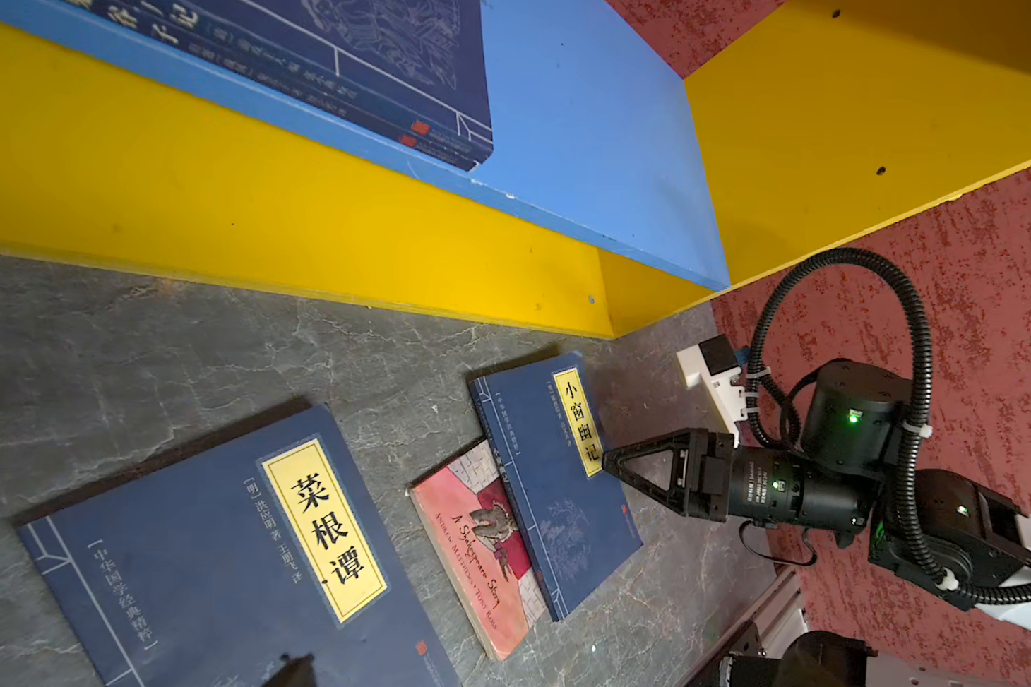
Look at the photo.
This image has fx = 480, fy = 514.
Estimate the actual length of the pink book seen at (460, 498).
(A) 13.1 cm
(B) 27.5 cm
(A)
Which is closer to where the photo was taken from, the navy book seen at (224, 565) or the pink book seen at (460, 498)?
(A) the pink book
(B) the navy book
(B)
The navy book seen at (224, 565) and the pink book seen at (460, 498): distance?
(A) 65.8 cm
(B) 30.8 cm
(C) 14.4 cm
(C)
